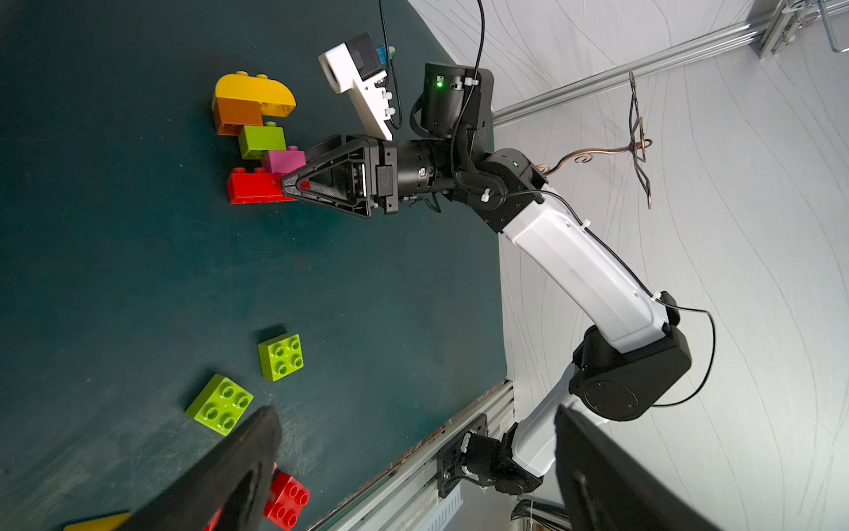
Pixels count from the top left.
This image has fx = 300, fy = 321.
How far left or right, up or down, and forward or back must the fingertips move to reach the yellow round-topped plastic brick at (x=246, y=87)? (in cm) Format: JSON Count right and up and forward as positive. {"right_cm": -14.7, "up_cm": 9.5, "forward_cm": 22.1}
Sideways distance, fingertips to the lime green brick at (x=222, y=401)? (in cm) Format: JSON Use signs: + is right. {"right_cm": -15.6}
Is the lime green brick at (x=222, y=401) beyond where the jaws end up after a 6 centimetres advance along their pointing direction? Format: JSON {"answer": true}
